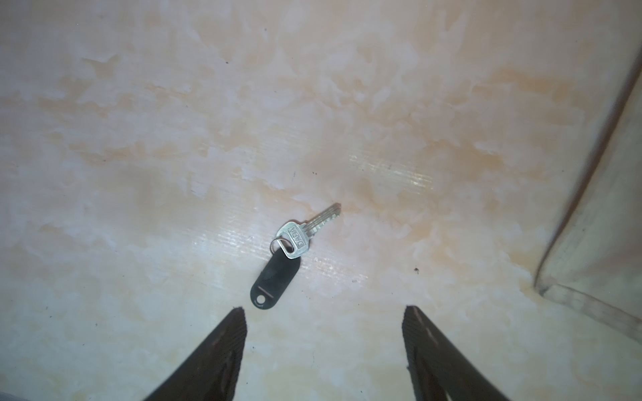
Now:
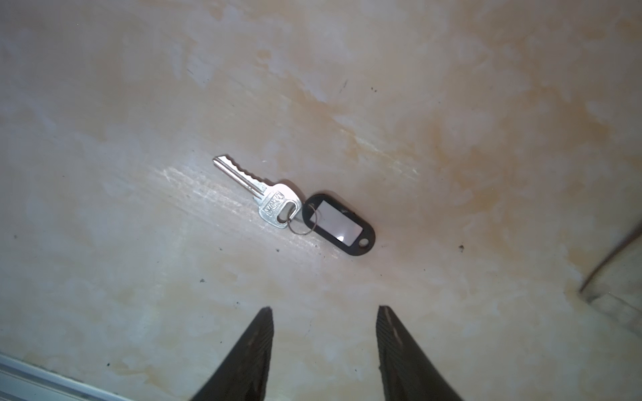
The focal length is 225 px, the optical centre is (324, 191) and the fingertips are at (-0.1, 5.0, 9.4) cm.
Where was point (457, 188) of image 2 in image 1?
[397, 225]
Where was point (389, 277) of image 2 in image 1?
[365, 305]
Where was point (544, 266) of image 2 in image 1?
[493, 271]
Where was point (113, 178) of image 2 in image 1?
[154, 270]
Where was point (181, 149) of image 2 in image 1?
[194, 241]
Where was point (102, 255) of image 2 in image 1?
[153, 327]
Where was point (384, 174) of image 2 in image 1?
[339, 227]
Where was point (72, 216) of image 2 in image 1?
[131, 302]
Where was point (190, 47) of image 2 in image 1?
[191, 177]
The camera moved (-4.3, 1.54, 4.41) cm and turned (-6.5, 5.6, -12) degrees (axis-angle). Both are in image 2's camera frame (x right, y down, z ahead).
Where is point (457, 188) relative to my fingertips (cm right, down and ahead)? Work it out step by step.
Same point in image 1: (397, 225)
Lens distortion: small
With the camera's turn undone = (397, 225) rotated by (6.5, -5.6, 12) degrees = (367, 210)
Disparity in x = 367 − 457 = -90 px
Pixels from centre = 367 − 324 = 43 px
Depth = (focal length × move right − pixels from centre × move ahead) / disparity = (225 × (-4.3) − 43 × 4.41) / (-90) = (-967.5 − 189.63) / (-90) = -1157.13 / (-90) = 12.9 cm
Right of the camera = (x − centre x) × depth / focal length = (457 − 324) × 12.9 / 225 = 7.6 cm
Down from the camera = (y − centre y) × depth / focal length = (188 − 191) × 12.9 / 225 = -0.2 cm
Offset = (right, down, depth) − fingertips = (7.6, -0.2, 12.9) − (-0.1, 5.0, 9.4) = (7.7, -5.2, 3.5) cm
Is that point where the fingertips would close? no
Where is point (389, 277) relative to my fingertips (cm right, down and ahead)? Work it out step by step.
Same point in image 1: (365, 305)
Lens distortion: small
With the camera's turn undone = (365, 305) rotated by (6.5, -5.6, 12) degrees = (321, 277)
Disparity in x = 321 − 389 = -68 px
Pixels from centre = 321 − 324 = -3 px
Depth = (focal length × move right − pixels from centre × move ahead) / disparity = (225 × (-4.3) − (-3) × 4.41) / (-68) = (-967.5 − (-13.23)) / (-68) = -954.27 / (-68) = 14.0 cm
Right of the camera ≈ 4.0 cm
Down from the camera ≈ 5.0 cm
Offset = (right, down, depth) − fingertips = (4.0, 5.0, 14.0) − (-0.1, 5.0, 9.4) = (4.1, 0.0, 4.6) cm
Is that point where the fingertips would close? no
